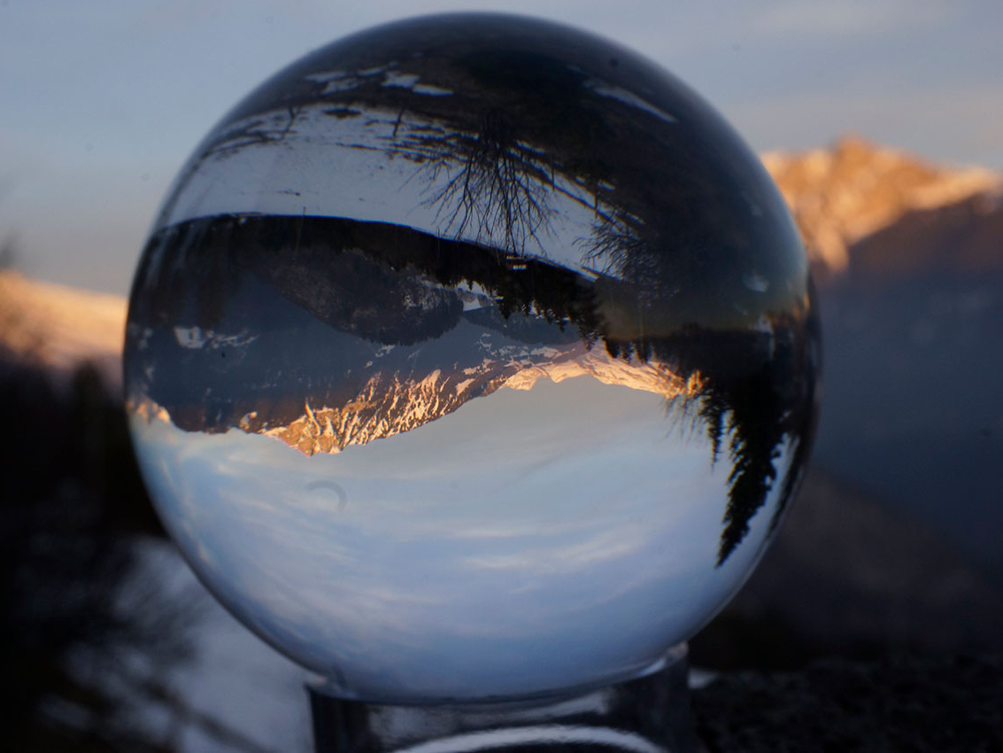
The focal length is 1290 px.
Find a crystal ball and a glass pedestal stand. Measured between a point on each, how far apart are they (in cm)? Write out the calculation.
Crystal ball: at (471, 360), depth ≈ 13.3 cm
Glass pedestal stand: at (521, 725), depth ≈ 15.5 cm
Difference in the image plane ≈ 4.4 cm
Depth difference = 15.5 - 13.3 = 2.2 cm
Total distance = √(difference in the image plane² + depth difference²) = √(4.4² + 2.2²) = 4.9 cm
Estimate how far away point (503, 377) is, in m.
0.133
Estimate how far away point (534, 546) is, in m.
0.135
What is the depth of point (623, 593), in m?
0.144
